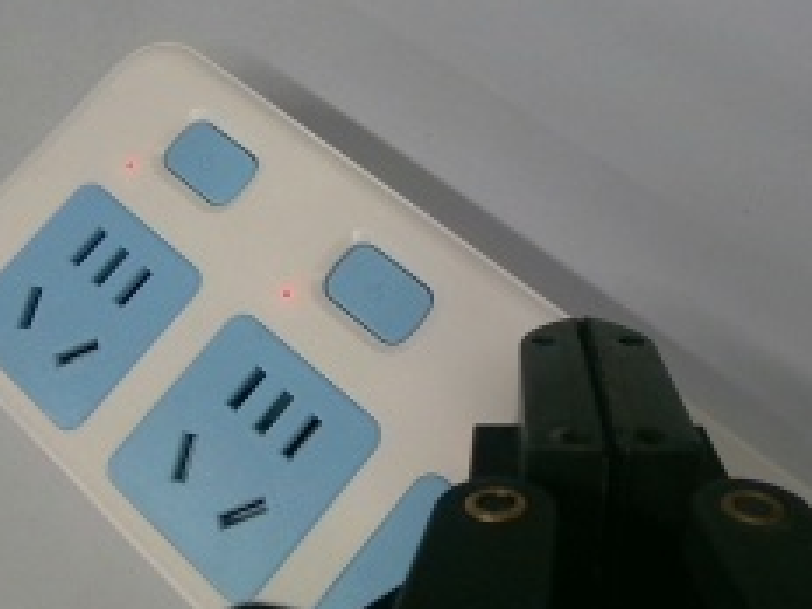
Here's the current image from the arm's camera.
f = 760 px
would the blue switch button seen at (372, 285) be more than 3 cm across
No.
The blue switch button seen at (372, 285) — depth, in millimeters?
123
